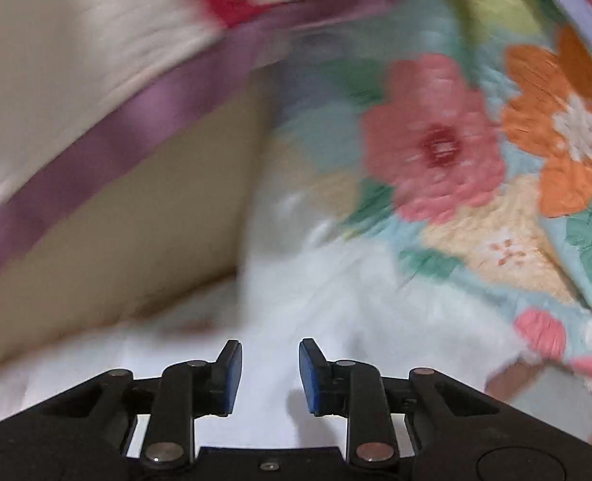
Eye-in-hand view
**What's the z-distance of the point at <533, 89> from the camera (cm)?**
Roughly 27.5 centimetres.

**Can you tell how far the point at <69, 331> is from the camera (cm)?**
Approximately 29.5 centimetres.

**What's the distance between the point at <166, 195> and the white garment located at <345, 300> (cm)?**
Best guess: 17.7 centimetres.

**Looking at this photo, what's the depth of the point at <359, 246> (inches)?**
About 11.9 inches from the camera.

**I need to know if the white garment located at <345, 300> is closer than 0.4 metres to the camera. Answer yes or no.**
yes

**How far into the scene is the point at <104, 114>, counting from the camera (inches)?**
8.7 inches or so.

